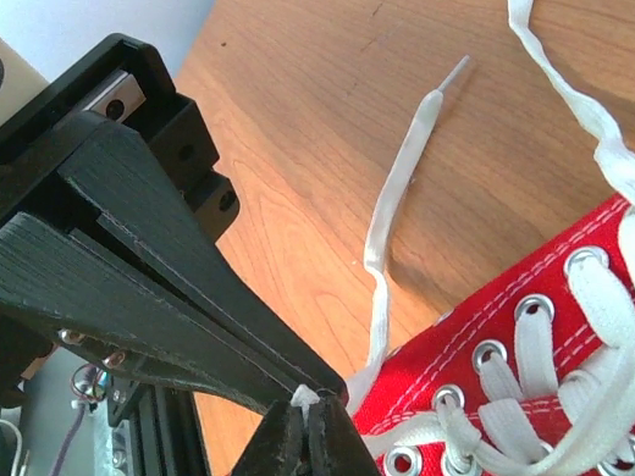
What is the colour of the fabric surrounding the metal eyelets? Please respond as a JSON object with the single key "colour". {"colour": "red"}
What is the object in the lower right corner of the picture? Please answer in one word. Shoe
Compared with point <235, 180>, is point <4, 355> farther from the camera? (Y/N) N
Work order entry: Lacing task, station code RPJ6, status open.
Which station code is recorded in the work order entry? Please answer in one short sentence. The recorded station code is RPJ6.
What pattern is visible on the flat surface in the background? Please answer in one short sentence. The surface has a wood-grain pattern.
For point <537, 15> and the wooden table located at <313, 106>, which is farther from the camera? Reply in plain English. The wooden table located at <313, 106> is the farther one.
